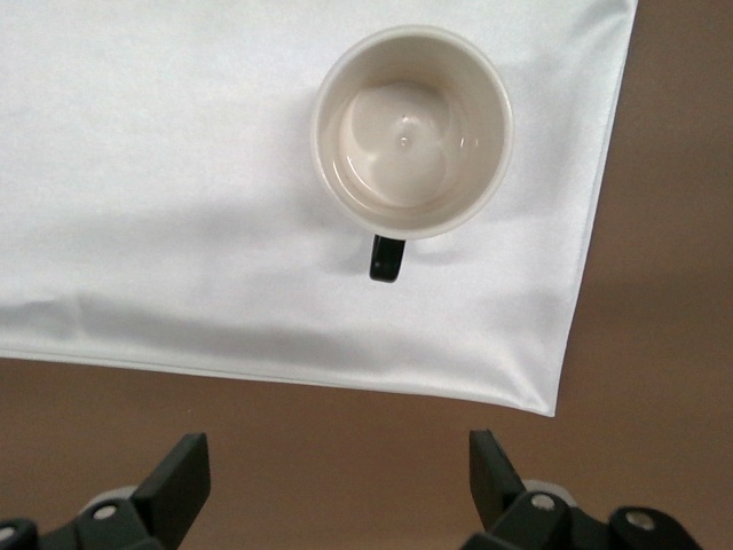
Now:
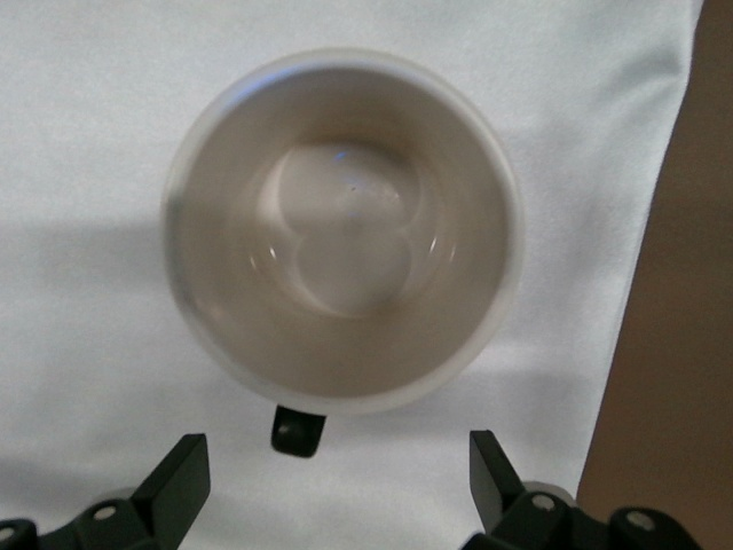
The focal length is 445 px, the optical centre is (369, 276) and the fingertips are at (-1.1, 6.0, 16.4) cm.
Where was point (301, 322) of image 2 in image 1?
[376, 209]
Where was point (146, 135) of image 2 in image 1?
[258, 91]
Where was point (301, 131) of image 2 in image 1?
[367, 79]
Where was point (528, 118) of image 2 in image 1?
[523, 53]
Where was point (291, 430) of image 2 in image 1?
[381, 263]
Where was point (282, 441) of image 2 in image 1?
[376, 272]
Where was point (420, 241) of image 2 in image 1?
[451, 149]
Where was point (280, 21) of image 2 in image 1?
[346, 3]
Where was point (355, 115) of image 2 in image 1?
[405, 64]
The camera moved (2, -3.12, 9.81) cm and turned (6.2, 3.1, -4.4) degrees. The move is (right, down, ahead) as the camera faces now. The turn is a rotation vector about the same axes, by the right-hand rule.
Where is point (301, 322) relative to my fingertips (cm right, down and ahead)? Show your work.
In image 1: (376, 209)
Lens distortion: small
Without the rotation = (376, 209) rotated by (-6.2, -3.1, 4.4) degrees = (355, 257)
Parallax in y = 257 - 322 = -65 px
Pixels from centre = 257 - 276 = -19 px
Depth = (focal length * move down - pixels from centre * move ahead) / parallax = (445 * (-3.12) - (-19) * 9.81) / (-65) = (-1388.4 - (-186.39)) / (-65) = -1202.01 / (-65) = 18.5 cm
Right of the camera = (x - centre x) * depth / focal length = (301 - 369) * 18.5 / 445 = -2.8 cm
Down from the camera = (y - centre y) * depth / focal length = (322 - 276) * 18.5 / 445 = 1.9 cm
From the fingertips = (right, down, depth) - fingertips = (-2.8, 1.9, 18.5) - (-1.1, 6.0, 16.4) = (-1.7, -4.1, 2.1) cm
Between the fingers? no
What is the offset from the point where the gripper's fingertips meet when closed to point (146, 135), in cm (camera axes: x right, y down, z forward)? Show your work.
In image 1: (258, 91)
Lens distortion: small
Without the rotation = (258, 91) rotated by (-6.2, -3.1, 4.4) degrees = (249, 135)
Parallax in x = 249 - 146 = 103 px
Pixels from centre = 249 - 369 = -120 px
Depth = (focal length * move right - pixels from centre * move ahead) / parallax = (445 * 2 - (-120) * 9.81) / 103 = (890 - (-1177.2)) / 103 = 2067.2 / 103 = 20.1 cm
Right of the camera = (x - centre x) * depth / focal length = (146 - 369) * 20.1 / 445 = -10.1 cm
Down from the camera = (y - centre y) * depth / focal length = (135 - 276) * 20.1 / 445 = -6.4 cm
From the fingertips = (right, down, depth) - fingertips = (-10.1, -6.4, 20.1) - (-1.1, 6.0, 16.4) = (-9.0, -12.4, 3.7) cm
Between the fingers? no
